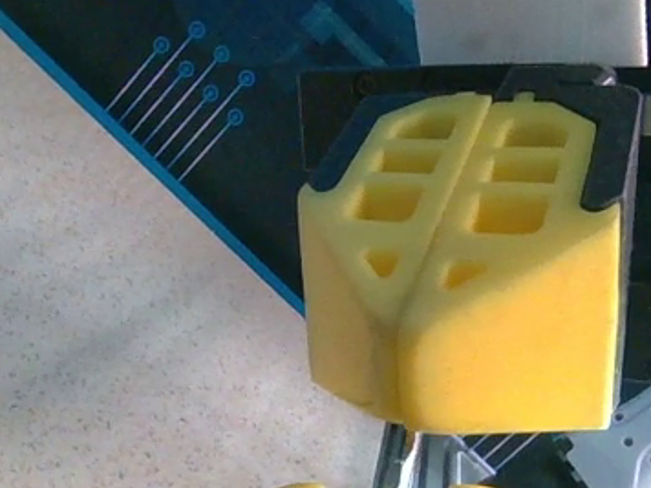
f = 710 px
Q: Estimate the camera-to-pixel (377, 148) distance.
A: 12.2 centimetres.
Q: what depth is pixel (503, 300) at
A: 8.8 centimetres.
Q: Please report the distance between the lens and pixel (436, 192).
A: 10.7 centimetres.
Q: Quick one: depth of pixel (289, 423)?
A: 55.5 centimetres.
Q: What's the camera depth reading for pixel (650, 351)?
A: 14.8 centimetres.
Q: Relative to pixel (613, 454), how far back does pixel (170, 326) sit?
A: 11.7 centimetres.
